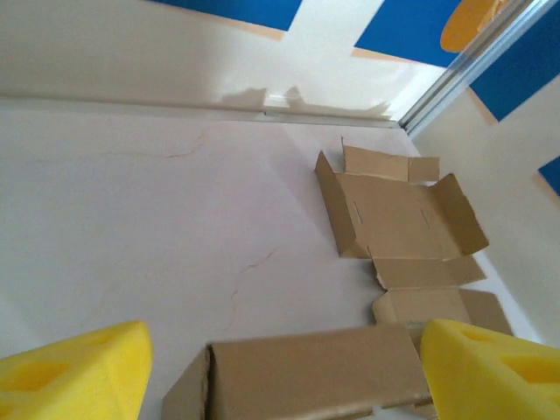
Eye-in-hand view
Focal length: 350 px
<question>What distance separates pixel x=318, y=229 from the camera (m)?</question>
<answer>0.47 meters</answer>
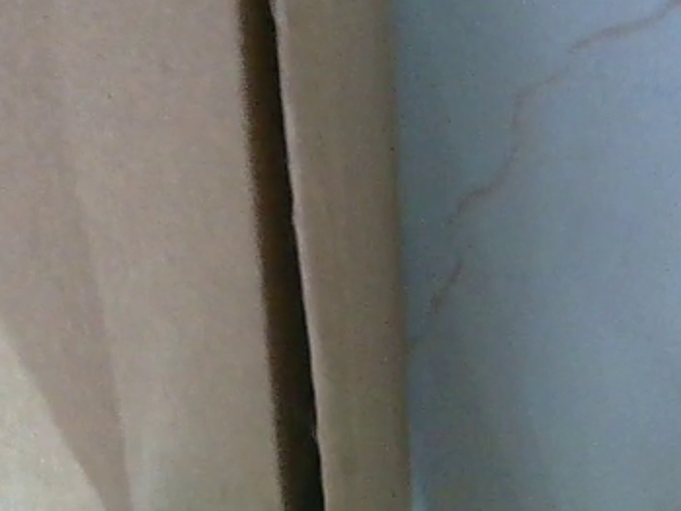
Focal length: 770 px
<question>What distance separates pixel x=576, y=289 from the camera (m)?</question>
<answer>0.10 meters</answer>
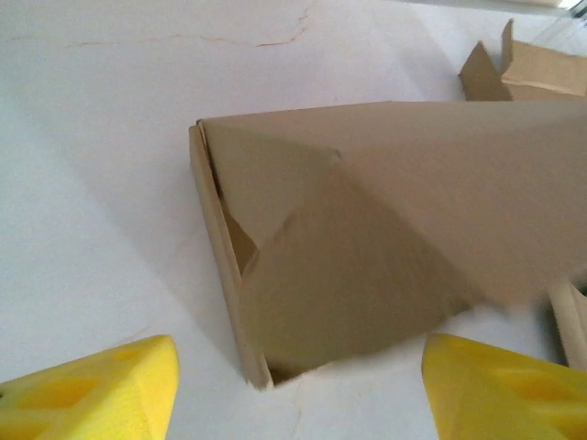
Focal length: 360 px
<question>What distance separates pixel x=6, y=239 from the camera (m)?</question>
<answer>0.21 meters</answer>
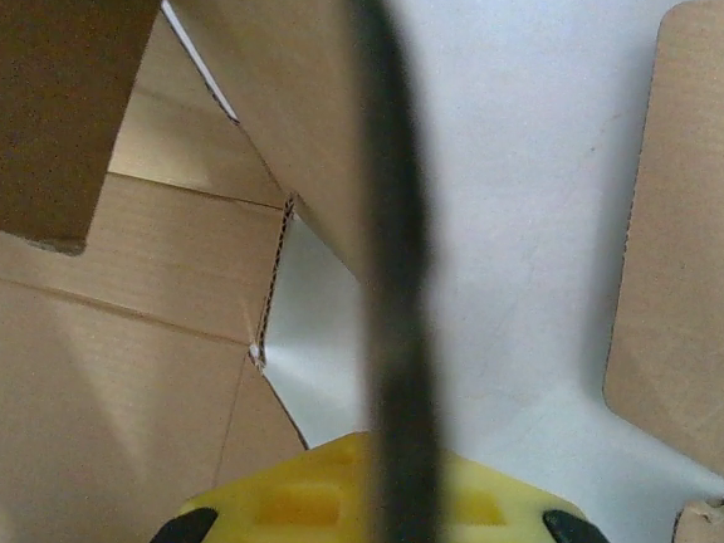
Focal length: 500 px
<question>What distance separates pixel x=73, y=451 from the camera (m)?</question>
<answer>0.18 meters</answer>
